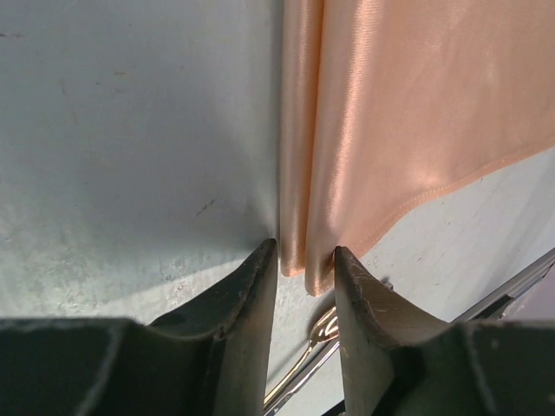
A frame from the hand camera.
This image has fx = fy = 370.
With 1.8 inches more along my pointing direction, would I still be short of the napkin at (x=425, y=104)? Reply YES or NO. YES
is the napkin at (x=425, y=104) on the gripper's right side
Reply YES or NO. YES
